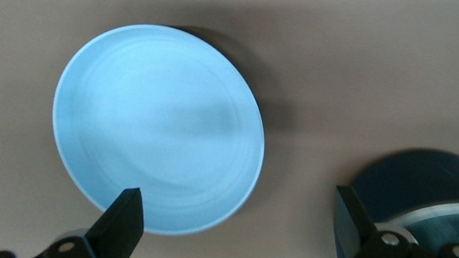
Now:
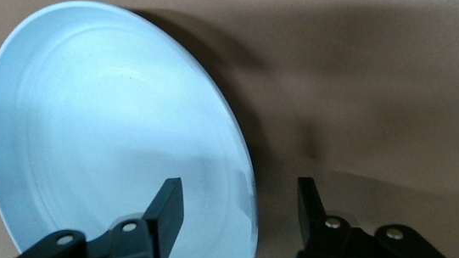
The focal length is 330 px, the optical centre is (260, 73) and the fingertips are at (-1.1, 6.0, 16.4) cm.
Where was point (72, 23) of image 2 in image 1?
[123, 38]
